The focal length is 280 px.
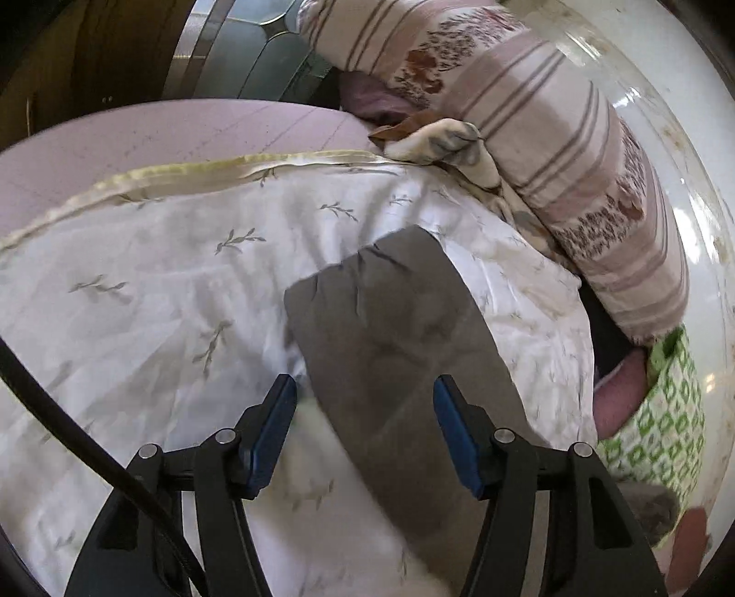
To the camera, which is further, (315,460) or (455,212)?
(455,212)

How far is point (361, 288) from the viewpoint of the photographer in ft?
0.46

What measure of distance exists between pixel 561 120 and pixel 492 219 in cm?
15.3

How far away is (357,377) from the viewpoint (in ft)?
0.41

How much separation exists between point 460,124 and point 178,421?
0.30 m

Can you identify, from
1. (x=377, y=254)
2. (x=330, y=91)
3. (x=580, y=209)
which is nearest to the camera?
(x=377, y=254)

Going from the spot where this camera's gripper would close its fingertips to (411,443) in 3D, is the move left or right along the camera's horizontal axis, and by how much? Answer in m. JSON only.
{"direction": "right", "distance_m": 0.022}

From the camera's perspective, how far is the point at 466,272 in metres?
0.24

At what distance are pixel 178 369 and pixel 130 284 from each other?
3.8cm

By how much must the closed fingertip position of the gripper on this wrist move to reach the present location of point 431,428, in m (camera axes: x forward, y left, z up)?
(0.001, -0.033, -0.027)

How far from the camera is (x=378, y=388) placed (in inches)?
5.01

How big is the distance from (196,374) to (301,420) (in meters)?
0.05

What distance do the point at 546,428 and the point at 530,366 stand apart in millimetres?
82

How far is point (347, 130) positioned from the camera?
227 mm

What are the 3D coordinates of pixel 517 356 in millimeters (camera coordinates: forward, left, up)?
(257, -155, -51)

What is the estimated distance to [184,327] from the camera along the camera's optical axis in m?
0.09

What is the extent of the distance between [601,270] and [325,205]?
1.225 feet

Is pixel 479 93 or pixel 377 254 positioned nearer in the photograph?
pixel 377 254

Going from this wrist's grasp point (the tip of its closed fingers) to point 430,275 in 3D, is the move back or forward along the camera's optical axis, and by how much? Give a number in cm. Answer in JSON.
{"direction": "forward", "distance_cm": 3.6}

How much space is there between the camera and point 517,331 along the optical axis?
26.8 cm

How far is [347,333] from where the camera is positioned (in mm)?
129

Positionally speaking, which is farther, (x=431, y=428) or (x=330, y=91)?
(x=330, y=91)

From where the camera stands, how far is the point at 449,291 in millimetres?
171

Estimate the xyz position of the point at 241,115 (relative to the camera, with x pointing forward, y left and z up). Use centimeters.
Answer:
(16.4, 9.5, 14.5)

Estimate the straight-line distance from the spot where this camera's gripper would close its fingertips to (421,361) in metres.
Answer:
0.03

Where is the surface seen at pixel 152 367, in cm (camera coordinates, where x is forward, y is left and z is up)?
(7.8, 7.6, -2.2)

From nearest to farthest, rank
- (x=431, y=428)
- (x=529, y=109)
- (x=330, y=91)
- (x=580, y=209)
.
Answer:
(x=431, y=428), (x=529, y=109), (x=580, y=209), (x=330, y=91)
